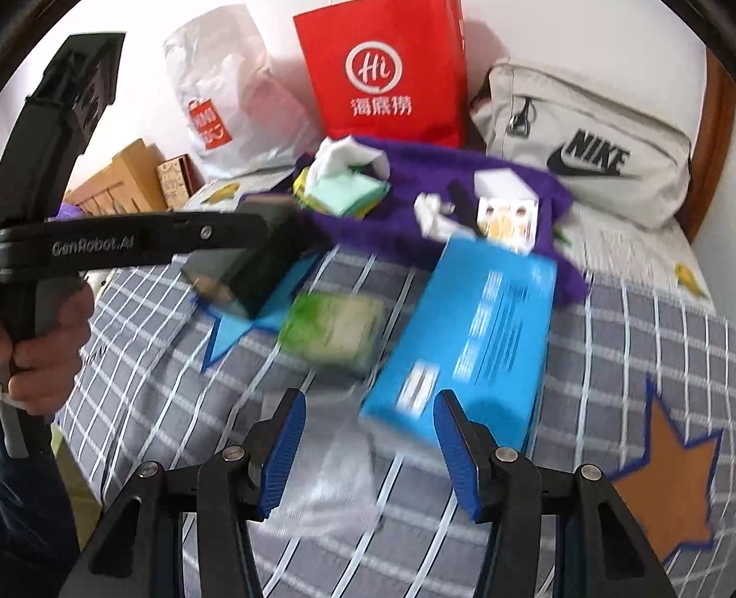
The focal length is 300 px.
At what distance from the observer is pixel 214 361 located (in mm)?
248

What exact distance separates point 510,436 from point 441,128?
41.3 centimetres

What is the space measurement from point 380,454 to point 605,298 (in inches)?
9.53

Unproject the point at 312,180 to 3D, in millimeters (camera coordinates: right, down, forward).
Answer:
(-63, -137, 322)

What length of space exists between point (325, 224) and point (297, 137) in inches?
10.58

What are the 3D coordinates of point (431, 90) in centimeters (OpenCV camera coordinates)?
(8.7, -29.3, 34.0)

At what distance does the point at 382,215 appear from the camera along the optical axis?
33.6 cm

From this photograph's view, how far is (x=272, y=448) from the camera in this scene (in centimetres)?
7.5

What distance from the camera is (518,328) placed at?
0.160 meters

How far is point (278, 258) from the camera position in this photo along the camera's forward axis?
0.935 feet

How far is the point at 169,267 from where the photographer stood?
36.4 cm

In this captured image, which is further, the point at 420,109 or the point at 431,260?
the point at 420,109

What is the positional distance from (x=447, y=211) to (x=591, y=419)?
256mm

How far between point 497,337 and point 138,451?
0.317 metres

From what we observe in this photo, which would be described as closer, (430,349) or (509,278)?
(430,349)

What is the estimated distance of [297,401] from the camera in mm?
105

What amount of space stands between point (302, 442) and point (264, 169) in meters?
0.493

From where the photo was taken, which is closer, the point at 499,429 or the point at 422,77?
the point at 499,429

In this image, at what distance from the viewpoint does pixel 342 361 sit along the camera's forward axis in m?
0.211

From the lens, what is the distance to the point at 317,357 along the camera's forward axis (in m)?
0.218

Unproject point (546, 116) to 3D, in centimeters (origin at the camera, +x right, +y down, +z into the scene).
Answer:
(23.1, -24.5, 28.8)

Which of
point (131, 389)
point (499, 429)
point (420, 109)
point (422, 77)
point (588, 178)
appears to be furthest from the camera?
point (420, 109)

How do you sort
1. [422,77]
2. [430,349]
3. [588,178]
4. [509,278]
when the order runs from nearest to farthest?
[430,349] → [509,278] → [588,178] → [422,77]
